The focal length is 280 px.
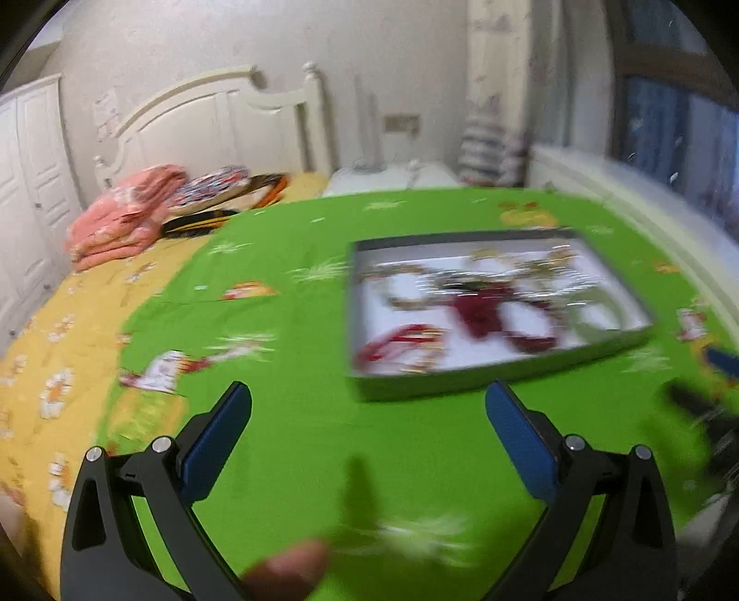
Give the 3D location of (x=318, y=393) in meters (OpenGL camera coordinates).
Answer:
(-0.037, -0.066, -0.202)

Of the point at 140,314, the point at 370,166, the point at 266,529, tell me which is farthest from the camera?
the point at 370,166

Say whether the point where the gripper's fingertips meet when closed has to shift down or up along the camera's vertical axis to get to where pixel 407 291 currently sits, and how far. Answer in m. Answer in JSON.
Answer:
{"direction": "up", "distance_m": 0.047}

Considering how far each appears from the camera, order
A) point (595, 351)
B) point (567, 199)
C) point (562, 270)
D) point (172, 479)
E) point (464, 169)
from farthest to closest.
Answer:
point (464, 169) > point (567, 199) > point (562, 270) > point (595, 351) > point (172, 479)

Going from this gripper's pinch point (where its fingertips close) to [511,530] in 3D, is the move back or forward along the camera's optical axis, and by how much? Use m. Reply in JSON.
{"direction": "back", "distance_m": 0.020}

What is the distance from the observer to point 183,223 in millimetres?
909

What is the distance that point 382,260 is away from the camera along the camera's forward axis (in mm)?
308

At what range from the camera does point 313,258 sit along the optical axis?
0.344m

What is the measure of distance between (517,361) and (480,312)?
5.6 centimetres

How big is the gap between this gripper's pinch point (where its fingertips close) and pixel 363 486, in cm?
7.7

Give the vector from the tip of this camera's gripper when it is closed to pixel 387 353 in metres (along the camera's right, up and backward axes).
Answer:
(0.015, -0.003, -0.087)

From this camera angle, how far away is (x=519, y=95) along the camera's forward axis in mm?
601

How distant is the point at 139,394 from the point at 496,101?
4.059 feet

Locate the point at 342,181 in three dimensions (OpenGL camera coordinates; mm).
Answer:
(-110, 509, -1102)

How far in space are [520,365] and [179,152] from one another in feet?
5.598

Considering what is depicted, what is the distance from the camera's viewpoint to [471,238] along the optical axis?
299 mm

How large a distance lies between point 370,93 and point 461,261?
1.186 meters

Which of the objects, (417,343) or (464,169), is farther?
(464,169)

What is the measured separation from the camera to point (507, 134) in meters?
0.769

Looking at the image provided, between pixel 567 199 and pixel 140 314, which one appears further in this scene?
pixel 567 199

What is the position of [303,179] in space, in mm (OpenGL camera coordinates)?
(-297, 566, -1185)

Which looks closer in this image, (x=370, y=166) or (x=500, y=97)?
(x=500, y=97)

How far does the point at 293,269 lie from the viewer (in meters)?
0.329

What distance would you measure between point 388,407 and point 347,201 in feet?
1.289

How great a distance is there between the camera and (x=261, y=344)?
243 mm

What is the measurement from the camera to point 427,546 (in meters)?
0.113

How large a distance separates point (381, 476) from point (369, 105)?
54.49 inches
